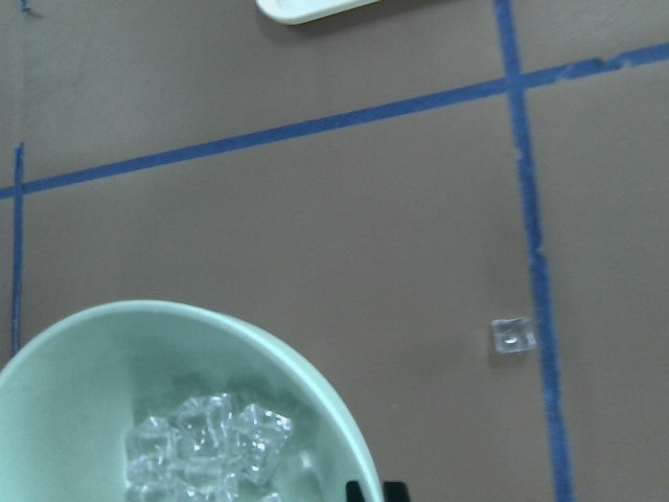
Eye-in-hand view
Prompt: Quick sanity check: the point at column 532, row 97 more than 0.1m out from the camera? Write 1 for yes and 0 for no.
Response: 1

